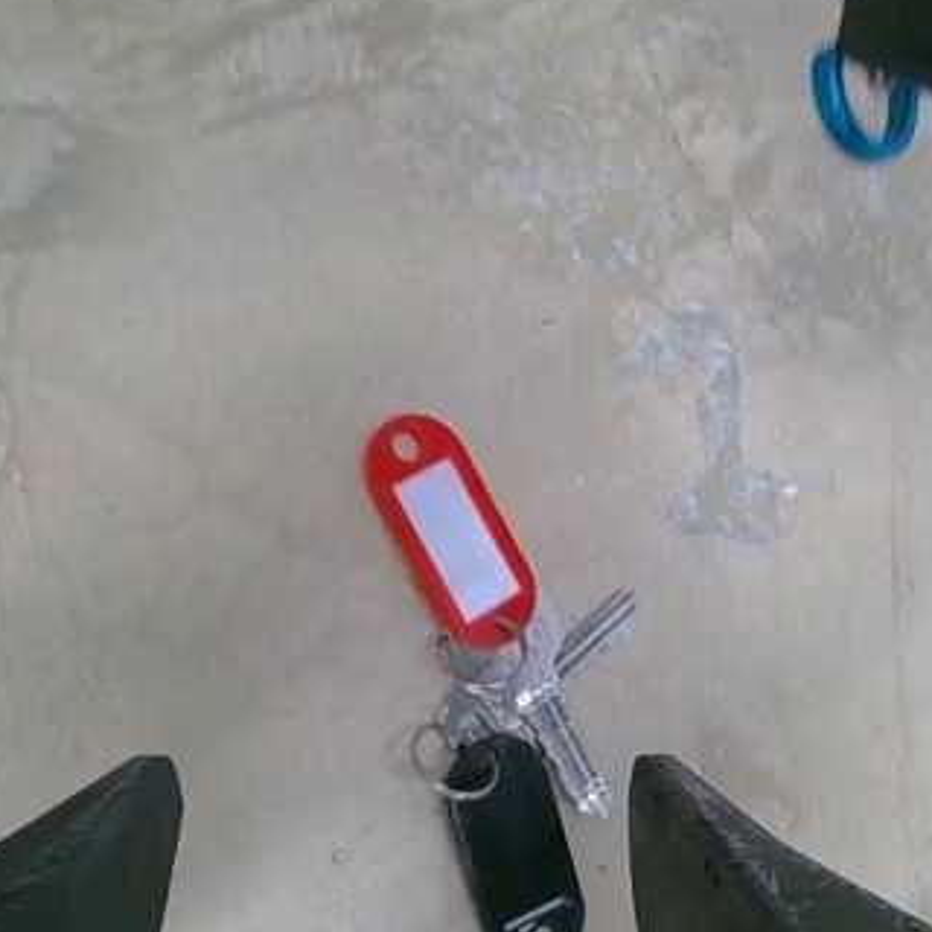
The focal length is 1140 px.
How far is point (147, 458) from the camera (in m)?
0.199
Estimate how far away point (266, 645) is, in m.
0.206
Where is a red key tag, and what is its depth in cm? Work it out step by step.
Pixel: (426, 484)
Endpoints: (391, 424), (508, 638)
Size in pixels = √((508 − 391)² + (638 − 424)²) = 244 px
Real size ≈ 4.8 cm
Depth = focal length × real size ÷ size in pixels = 1140 × 4.8 ÷ 244 = 22.4 cm
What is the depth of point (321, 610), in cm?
21.1
